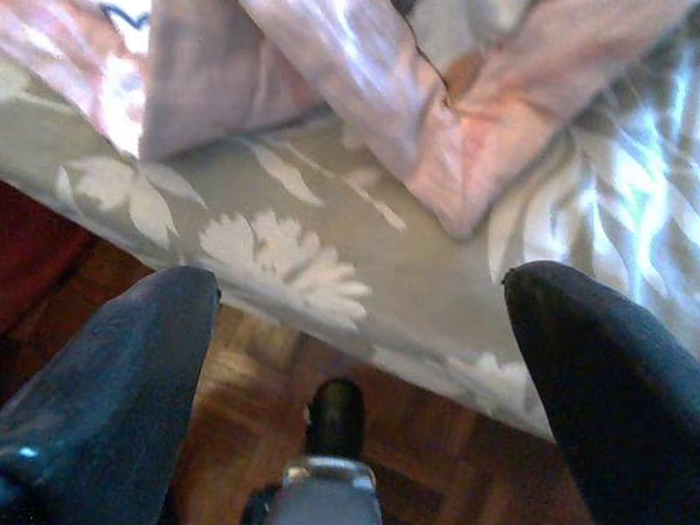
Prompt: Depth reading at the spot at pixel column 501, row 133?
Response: around 8.4 inches

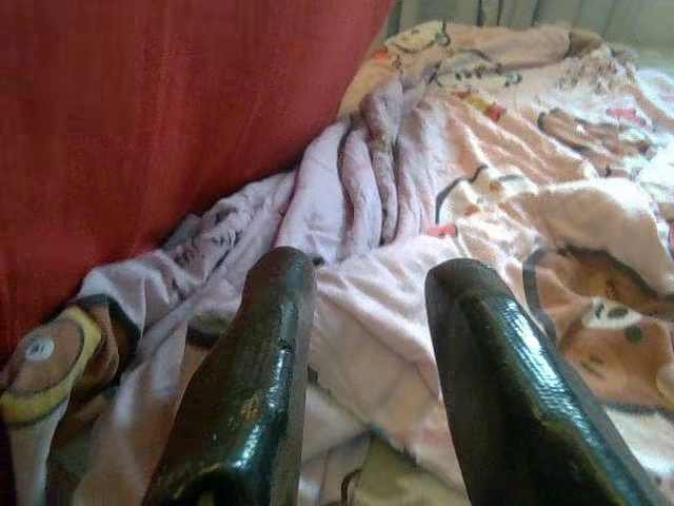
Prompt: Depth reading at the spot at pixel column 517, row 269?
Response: around 14.9 inches

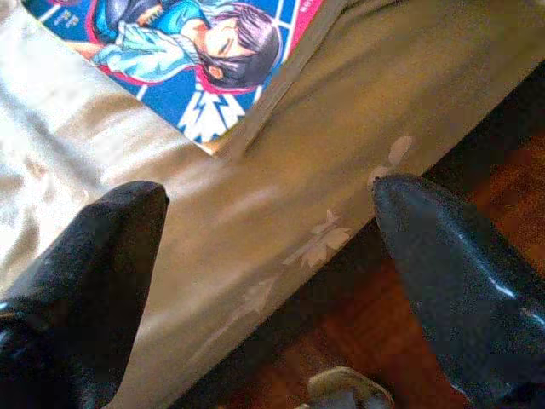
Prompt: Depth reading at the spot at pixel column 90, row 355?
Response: around 2.4 inches

